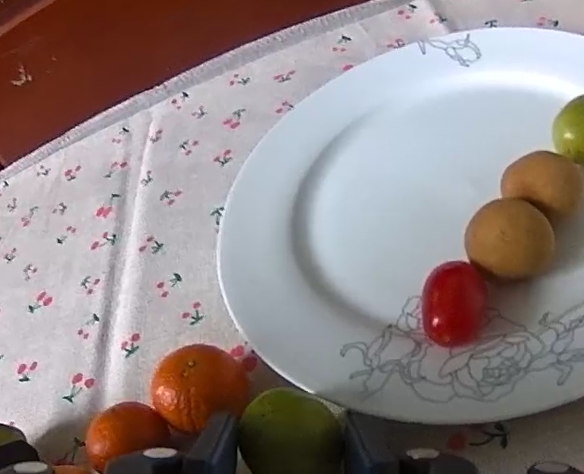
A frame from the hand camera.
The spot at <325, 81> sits 32.3cm from the camera.
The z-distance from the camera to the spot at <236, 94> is 35.1cm.
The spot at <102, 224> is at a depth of 31.8cm.
